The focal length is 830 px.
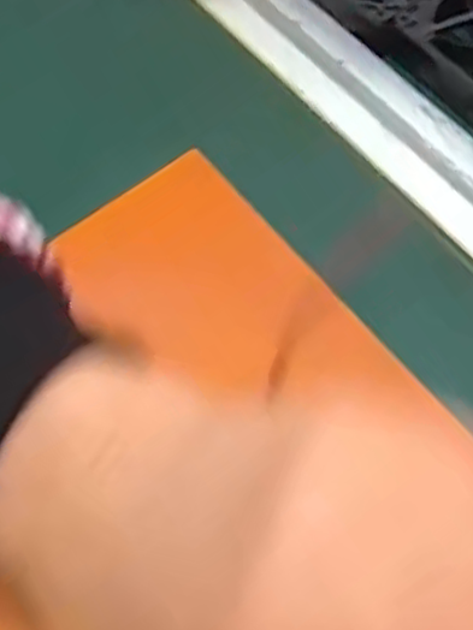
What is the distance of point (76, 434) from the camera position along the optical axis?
0.582ft

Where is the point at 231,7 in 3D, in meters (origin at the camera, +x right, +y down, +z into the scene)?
(-0.002, -0.150, 0.390)

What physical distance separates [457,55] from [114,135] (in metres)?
0.221

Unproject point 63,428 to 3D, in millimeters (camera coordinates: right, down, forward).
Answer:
(-36, 23, 178)

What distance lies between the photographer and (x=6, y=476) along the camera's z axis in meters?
0.179

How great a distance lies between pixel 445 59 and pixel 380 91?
0.032 metres

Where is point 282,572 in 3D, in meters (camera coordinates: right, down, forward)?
(0.007, 0.037, 0.126)

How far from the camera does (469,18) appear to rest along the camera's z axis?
352 mm

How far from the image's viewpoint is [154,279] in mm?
339

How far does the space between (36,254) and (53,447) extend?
0.218ft

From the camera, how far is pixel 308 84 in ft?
1.199

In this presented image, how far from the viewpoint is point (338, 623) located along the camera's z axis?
0.122 metres

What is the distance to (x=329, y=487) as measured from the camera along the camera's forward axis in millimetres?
135

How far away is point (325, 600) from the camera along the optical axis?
0.404 ft

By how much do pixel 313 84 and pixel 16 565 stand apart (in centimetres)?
25.5

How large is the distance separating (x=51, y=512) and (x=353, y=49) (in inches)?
10.87

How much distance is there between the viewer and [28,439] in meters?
0.179

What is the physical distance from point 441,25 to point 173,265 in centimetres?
16.0
